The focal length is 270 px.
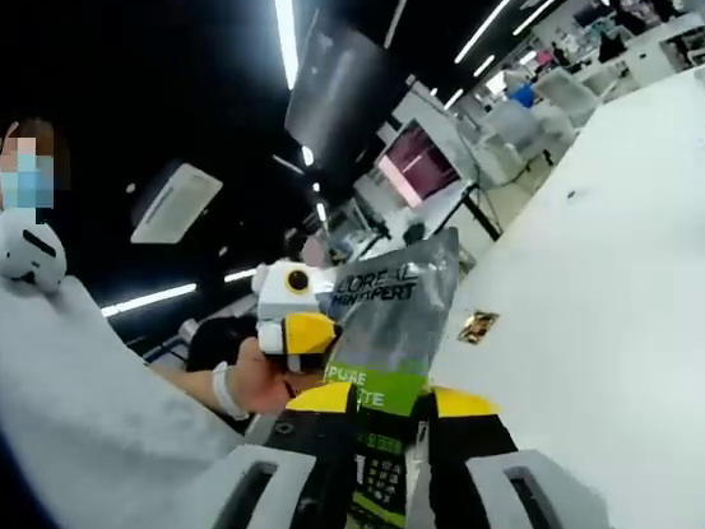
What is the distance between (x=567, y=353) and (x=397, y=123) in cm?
80.3

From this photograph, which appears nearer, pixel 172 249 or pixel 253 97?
pixel 253 97

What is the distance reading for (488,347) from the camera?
336 millimetres

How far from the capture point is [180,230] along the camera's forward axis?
2.454 m

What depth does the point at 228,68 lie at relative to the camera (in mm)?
1610

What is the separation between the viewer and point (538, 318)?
0.291 metres

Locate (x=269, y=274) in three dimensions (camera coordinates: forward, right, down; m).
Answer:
(0.265, -0.084, 0.010)

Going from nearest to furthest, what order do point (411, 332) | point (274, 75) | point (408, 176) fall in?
point (411, 332) → point (408, 176) → point (274, 75)

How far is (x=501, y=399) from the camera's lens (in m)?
0.245

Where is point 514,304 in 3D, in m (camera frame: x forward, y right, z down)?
(0.359, 0.248, 0.062)

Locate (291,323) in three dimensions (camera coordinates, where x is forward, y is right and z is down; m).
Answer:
(0.162, -0.038, 0.036)

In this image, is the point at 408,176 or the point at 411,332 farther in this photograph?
the point at 408,176

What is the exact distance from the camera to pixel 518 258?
44.5cm

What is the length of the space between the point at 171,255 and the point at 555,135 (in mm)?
4653

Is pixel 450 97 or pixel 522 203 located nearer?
pixel 522 203

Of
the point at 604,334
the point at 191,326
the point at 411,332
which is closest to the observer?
the point at 411,332

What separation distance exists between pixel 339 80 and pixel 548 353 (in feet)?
2.570

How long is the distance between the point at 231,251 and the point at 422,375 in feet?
16.207

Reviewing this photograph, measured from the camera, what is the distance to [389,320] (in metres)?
0.112

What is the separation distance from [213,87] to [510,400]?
8.448ft

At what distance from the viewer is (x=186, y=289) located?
3863 mm

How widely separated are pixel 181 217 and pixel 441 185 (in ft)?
8.421

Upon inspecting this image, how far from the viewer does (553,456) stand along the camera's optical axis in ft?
0.446
